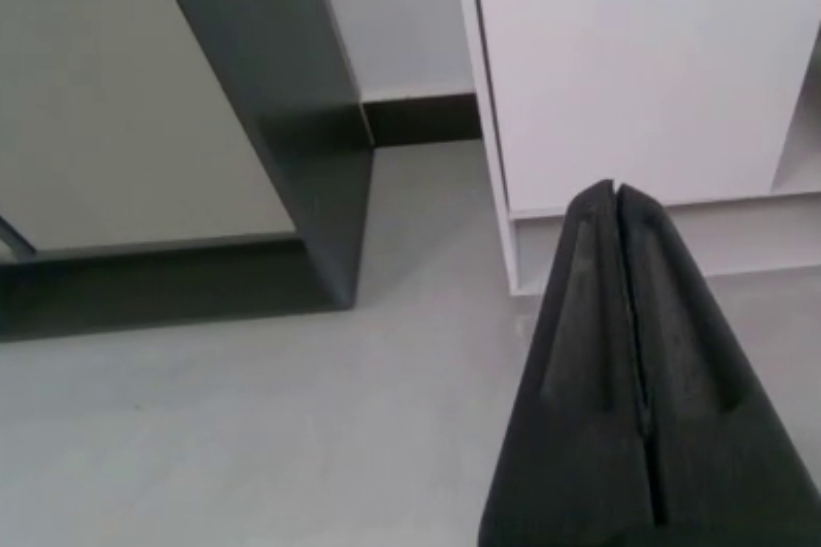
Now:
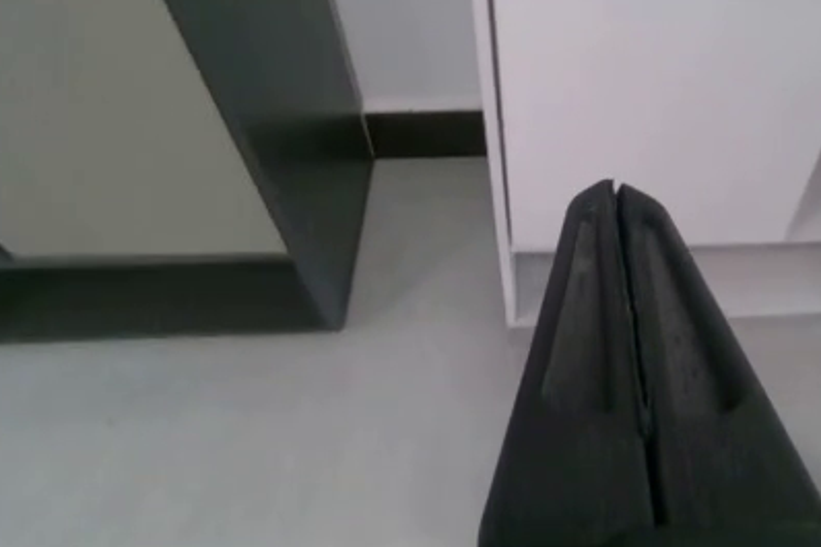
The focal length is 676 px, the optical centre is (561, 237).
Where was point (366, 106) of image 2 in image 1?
[364, 95]
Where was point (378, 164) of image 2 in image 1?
[378, 151]
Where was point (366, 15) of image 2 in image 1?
[358, 6]
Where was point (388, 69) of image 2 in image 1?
[385, 61]
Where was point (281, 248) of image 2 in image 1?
[290, 227]
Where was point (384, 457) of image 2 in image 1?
[400, 424]
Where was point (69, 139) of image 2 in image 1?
[85, 130]
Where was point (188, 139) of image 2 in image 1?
[197, 124]
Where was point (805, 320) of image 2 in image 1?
[798, 275]
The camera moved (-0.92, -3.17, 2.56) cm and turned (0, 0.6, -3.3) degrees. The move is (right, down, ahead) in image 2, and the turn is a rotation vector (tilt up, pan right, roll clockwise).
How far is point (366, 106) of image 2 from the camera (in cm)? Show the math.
In image 1: (364, 95)
Lens distortion: small
With the camera's turn undone = (364, 95) rotated by (0, -0.6, 3.3) degrees = (365, 83)
Shift in y = 83 - 106 = -23 px
Pixels from centre = 83 - 237 = -154 px
Depth = (focal length * move down - pixels from centre * move ahead) / shift = (676 * (-3.17) - (-154) * 2.56) / (-23) = (-2142.92 - (-394.24)) / (-23) = -1748.68 / (-23) = 76.0 cm
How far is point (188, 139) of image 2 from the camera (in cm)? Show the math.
In image 1: (197, 124)
Lens distortion: small
With the camera's turn undone = (197, 124) rotated by (0, -0.6, 3.3) degrees = (195, 102)
Shift in y = 102 - 139 = -37 px
Pixels from centre = 102 - 237 = -135 px
Depth = (focal length * move down - pixels from centre * move ahead) / shift = (676 * (-3.17) - (-135) * 2.56) / (-37) = (-2142.92 - (-345.6)) / (-37) = -1797.32 / (-37) = 48.6 cm
